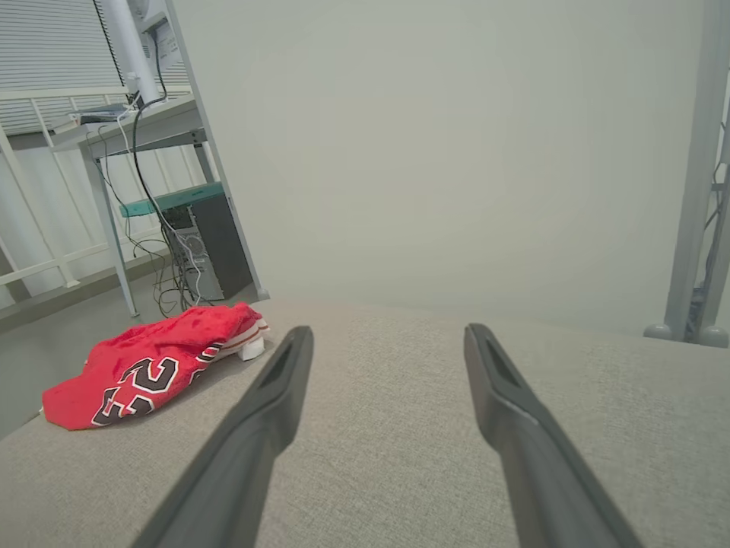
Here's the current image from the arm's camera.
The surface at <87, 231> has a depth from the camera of 215.5 cm.
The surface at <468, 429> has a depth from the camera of 26.5 cm.
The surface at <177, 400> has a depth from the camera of 38.4 cm.
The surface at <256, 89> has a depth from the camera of 85.0 cm.
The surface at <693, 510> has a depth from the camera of 17.8 cm.
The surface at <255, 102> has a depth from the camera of 86.5 cm.
